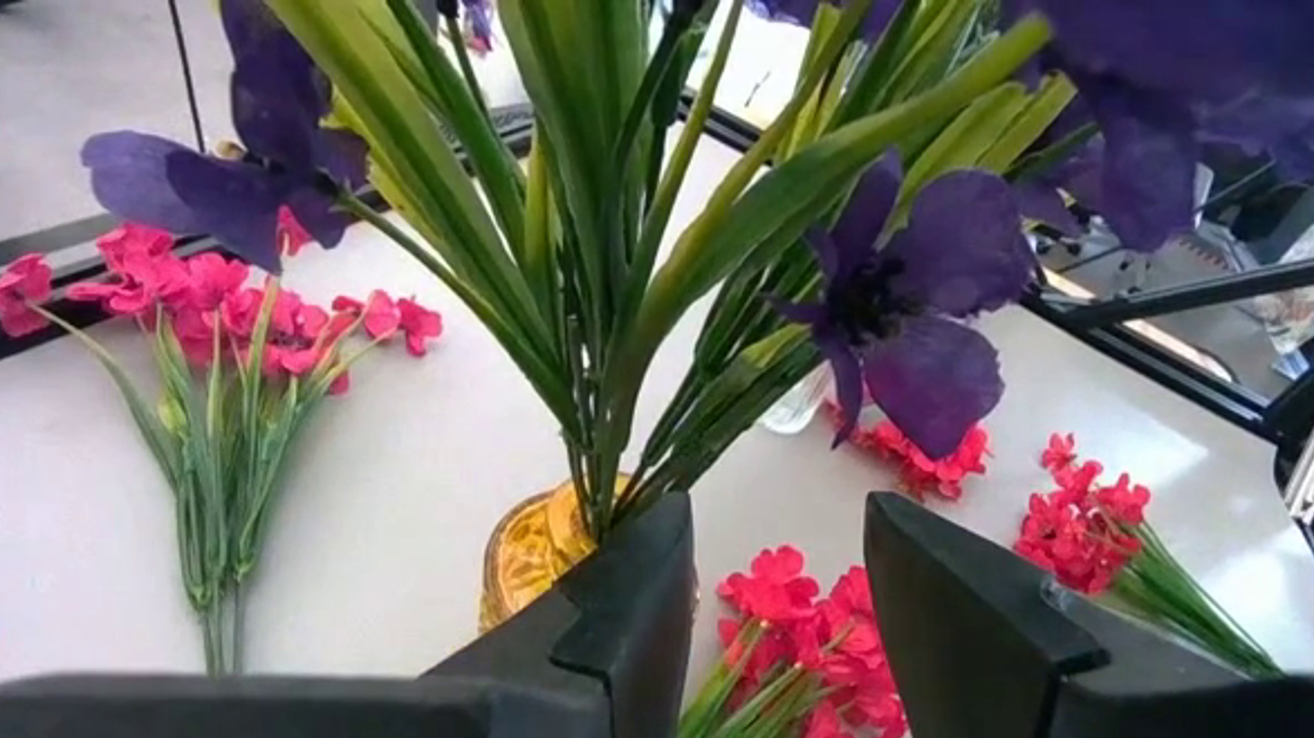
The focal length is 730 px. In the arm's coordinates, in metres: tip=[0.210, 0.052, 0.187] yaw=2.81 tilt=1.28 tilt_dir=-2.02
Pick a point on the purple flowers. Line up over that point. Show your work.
Purple flowers: at (898, 317)
Spot straight below the gripper: (779, 538)
Gap right in the image ≈ -0.003 m
Gap up in the image ≈ -0.001 m
Image right, in the arm's axes = (cos(yaw), sin(yaw)) = (cos(2.81), sin(2.81)) = (-0.946, 0.326)
Image up, in the arm's axes = (-sin(yaw), cos(yaw)) = (-0.326, -0.946)
Move = gap right × image right + gap up × image up = -0.003 × (-0.946, 0.326) + (-0.001) × (-0.326, -0.946) = (0.003, 0.000) m
Goal = tip + move = (0.210, 0.052) + (0.003, 0.000) = (0.213, 0.052) m
Length of the move = √(0.003² + 0.000²) = 0.003 m
Lined up to begin with (within 0.02 m)? 0.003 < 0.02, so yes
